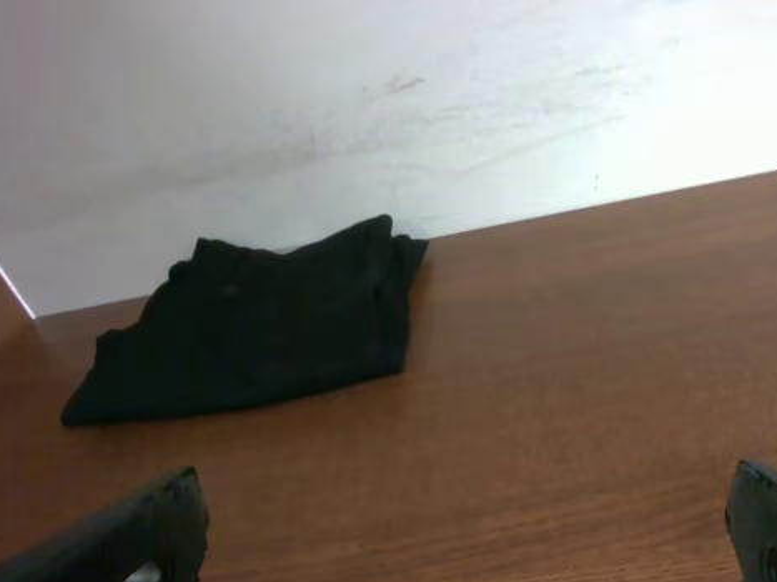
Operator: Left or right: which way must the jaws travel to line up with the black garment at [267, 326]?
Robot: Left
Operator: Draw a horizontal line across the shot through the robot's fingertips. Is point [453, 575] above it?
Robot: No
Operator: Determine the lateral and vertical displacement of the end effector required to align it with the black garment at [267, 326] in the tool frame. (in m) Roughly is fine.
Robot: Left: 0.18 meters and down: 0.16 meters
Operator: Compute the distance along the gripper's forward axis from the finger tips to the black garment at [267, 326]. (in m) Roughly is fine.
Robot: Around 0.36 meters
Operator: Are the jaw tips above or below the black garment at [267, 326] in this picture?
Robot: Below
